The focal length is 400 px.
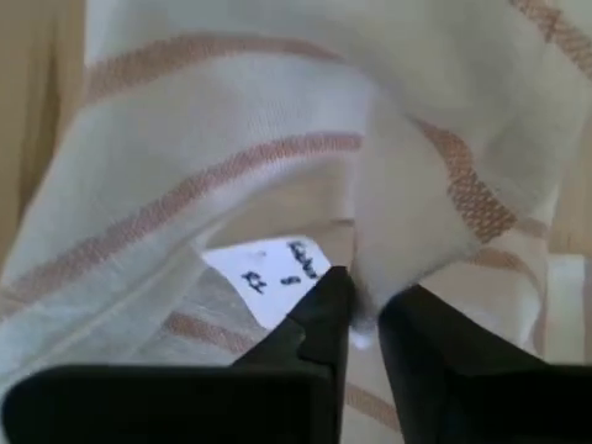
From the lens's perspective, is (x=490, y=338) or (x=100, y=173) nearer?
(x=490, y=338)

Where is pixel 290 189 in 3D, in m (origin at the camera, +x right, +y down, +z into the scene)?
(-0.002, -0.012, 0.142)

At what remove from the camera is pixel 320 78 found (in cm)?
14.4

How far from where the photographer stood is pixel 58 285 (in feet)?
0.401

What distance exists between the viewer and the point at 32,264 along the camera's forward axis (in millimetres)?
123

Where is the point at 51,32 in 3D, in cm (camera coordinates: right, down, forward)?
(-8.3, -6.5, 14.1)

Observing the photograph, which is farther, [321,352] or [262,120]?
[262,120]

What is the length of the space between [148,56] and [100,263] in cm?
6.9

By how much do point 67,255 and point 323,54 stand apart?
10.8cm

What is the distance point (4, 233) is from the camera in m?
0.133

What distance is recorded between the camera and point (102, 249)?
0.124m

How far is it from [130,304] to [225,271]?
0.030 meters

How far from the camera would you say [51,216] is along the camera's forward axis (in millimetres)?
126

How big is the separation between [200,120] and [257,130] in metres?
0.019

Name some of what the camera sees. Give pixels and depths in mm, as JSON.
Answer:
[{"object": "white label", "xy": [267, 268], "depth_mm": 136}]

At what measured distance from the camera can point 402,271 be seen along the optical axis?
3.66 inches

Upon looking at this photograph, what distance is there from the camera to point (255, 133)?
137mm
